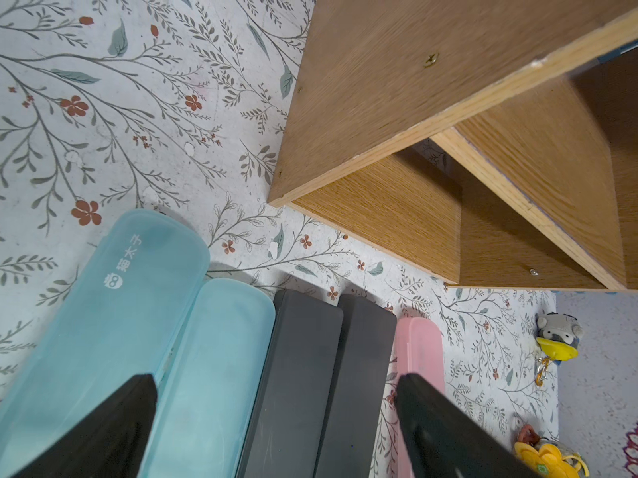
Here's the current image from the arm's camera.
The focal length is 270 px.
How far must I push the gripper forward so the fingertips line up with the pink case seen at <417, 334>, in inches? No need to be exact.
8
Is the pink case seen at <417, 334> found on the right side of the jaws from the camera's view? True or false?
True.
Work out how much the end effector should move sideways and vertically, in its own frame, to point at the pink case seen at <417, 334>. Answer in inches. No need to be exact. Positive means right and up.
(7, -7)
